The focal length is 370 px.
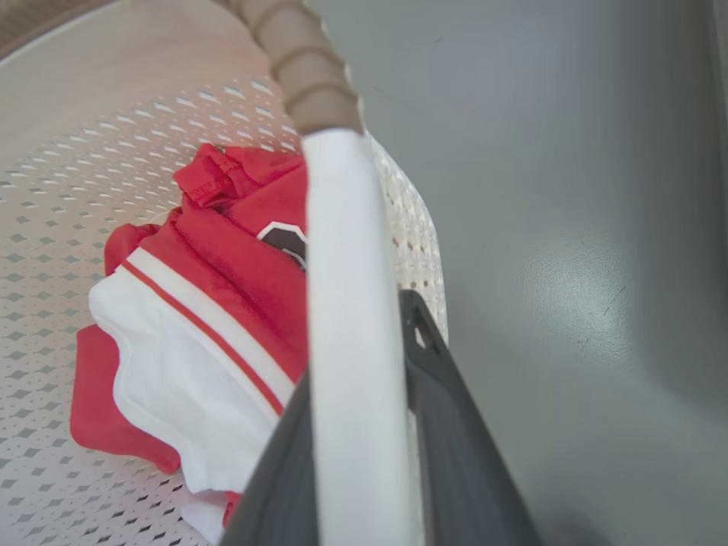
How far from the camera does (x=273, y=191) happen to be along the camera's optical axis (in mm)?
170

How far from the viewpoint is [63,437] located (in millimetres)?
211

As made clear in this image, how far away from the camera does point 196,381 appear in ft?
0.536

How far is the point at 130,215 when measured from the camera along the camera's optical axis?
214 millimetres

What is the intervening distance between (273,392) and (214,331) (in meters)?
0.036

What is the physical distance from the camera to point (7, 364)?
0.661 ft

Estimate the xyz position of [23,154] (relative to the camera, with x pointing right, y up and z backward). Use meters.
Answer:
(-0.158, 0.055, -0.165)

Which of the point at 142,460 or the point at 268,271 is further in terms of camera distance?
the point at 142,460

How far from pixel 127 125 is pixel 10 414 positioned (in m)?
0.175

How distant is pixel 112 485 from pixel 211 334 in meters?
0.140

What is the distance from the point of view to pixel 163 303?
0.535 feet

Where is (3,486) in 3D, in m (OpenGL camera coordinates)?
(-0.192, -0.114, -0.186)

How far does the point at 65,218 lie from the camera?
0.663 feet

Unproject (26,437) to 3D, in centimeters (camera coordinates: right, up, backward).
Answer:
(-19.1, -9.4, -20.1)

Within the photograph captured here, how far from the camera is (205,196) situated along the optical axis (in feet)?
0.581

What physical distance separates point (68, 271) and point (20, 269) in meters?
0.022

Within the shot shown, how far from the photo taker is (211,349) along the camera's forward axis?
0.513ft

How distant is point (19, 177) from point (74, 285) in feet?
0.229

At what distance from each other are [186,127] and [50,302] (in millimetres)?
138
